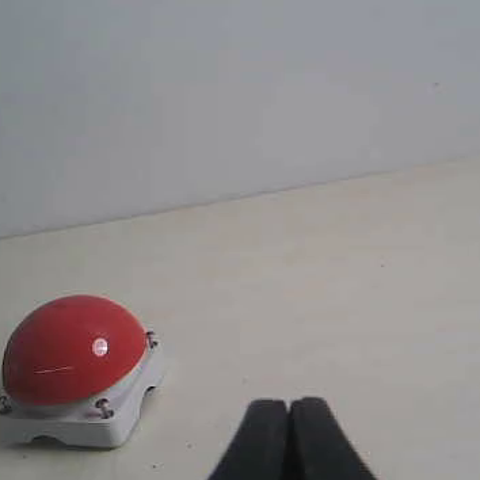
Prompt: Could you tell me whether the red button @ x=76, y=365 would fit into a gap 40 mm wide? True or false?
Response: false

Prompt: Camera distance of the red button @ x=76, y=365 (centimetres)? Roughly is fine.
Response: Roughly 40 cm from the viewpoint.

